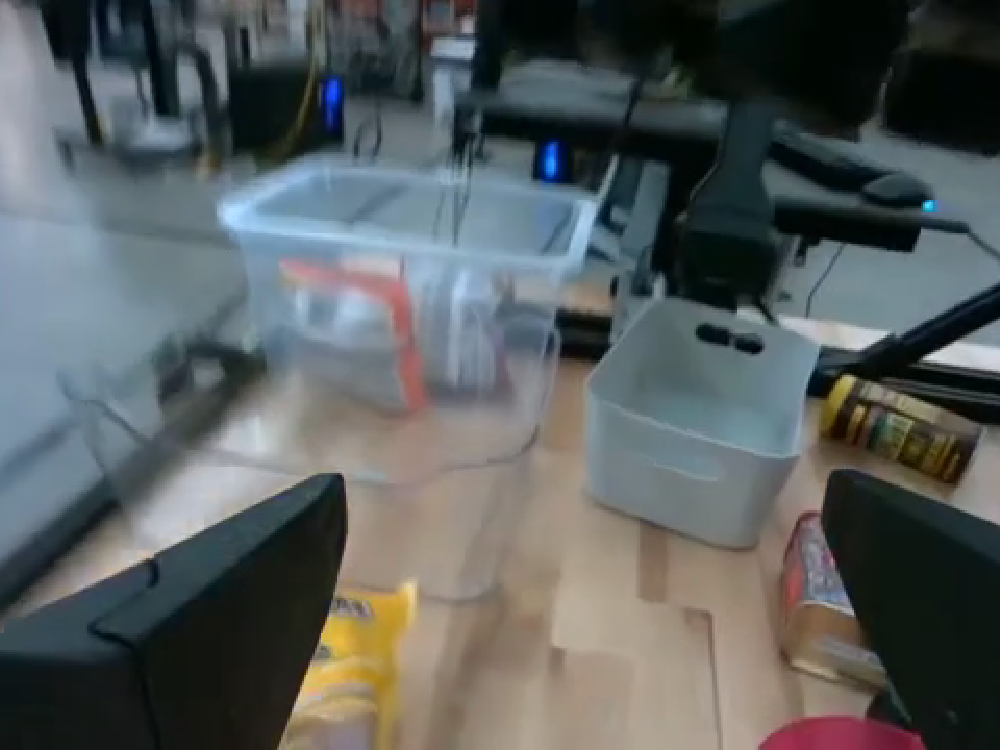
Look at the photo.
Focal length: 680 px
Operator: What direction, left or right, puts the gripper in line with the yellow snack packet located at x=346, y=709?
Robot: left
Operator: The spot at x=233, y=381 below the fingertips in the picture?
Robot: no
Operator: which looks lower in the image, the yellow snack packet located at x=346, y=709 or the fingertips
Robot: the yellow snack packet located at x=346, y=709
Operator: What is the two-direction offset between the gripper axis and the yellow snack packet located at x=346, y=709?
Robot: left: 8.3 cm, then down: 16.0 cm
